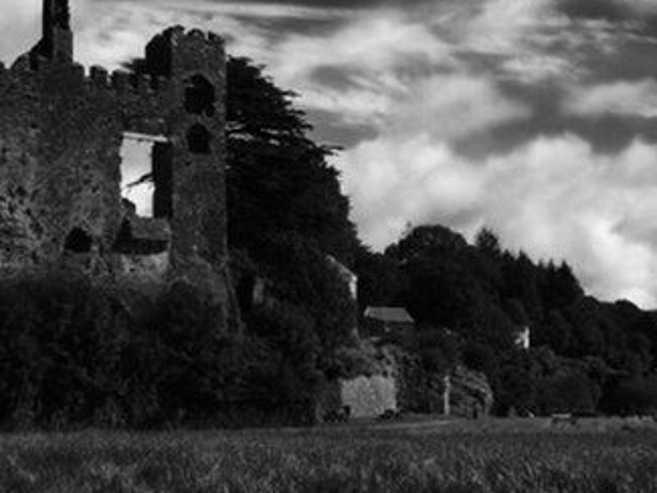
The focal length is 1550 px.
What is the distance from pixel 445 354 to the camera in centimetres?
6773

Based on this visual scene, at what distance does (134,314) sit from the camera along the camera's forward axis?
52458mm

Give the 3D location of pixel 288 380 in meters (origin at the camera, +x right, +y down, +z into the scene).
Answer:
(-1.33, 4.58, 53.61)

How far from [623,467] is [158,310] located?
2832 cm

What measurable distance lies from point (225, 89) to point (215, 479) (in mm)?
35375

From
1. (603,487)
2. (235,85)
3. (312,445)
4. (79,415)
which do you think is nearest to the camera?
(603,487)

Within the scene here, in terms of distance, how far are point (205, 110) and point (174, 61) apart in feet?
6.66

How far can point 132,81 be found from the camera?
5529 cm

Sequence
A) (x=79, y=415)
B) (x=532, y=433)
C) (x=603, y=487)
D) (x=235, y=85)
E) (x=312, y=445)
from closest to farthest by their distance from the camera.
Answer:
(x=603, y=487), (x=312, y=445), (x=532, y=433), (x=79, y=415), (x=235, y=85)

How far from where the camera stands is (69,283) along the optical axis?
50.5 metres

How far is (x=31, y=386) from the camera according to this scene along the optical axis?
47.6 metres

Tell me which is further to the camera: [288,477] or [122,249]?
[122,249]

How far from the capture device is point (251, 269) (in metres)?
59.1

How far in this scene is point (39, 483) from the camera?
27.2 m

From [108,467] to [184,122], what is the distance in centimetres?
2918

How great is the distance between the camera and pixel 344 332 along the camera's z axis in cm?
6095

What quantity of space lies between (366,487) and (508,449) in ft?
24.3

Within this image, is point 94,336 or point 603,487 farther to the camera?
point 94,336

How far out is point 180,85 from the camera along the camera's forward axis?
56.5m

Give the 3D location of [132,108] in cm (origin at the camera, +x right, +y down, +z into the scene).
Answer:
(-661, -474, 5511)

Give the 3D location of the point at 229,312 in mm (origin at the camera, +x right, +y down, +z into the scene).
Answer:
(-3425, 2332, 55974)

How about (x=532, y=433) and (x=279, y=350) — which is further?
(x=279, y=350)

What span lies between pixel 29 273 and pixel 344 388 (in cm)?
1357
